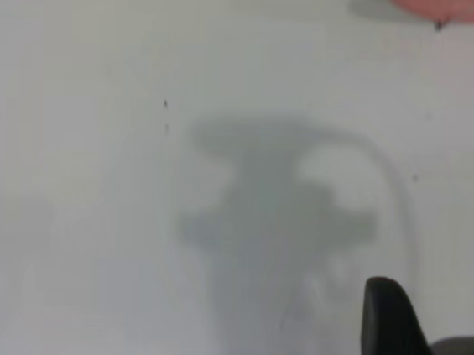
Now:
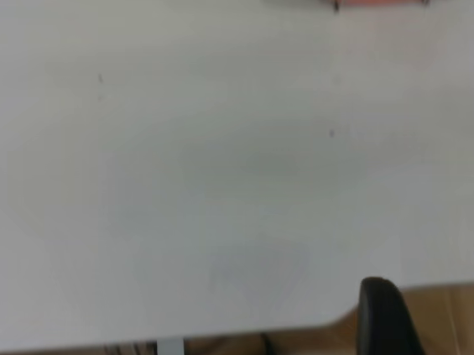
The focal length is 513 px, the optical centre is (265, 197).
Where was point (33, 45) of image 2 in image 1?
[58, 108]
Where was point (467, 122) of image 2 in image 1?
out of view
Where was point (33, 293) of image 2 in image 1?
out of view
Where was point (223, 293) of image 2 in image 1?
out of view
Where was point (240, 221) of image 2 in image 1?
out of view
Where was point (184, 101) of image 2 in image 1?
[253, 199]
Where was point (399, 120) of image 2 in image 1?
out of view
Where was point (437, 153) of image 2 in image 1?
out of view
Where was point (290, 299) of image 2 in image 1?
out of view
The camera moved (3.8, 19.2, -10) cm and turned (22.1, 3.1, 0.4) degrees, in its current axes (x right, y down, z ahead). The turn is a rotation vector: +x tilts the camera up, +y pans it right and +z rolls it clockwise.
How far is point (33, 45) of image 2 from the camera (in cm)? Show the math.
Match in image 1: (58, 108)
Lens distortion: small
Corrected for the turn = (58, 108) rotated by (-22.1, -3.1, -0.4) degrees = (23, 310)
Disparity in y = 310 - 45 = 265 px
Pixels from centre = 310 - 197 = 113 px
Depth = (focal length * move down - pixels from centre * move ahead) / disparity = (513 * 19.2 - 113 * (-10)) / 265 = (9849.6 - (-1130)) / 265 = 10979.6 / 265 = 41.4 cm
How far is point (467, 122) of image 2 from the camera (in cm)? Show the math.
Match in image 1: out of view, so can't triangulate
Estimated depth ≈ 37.2 cm
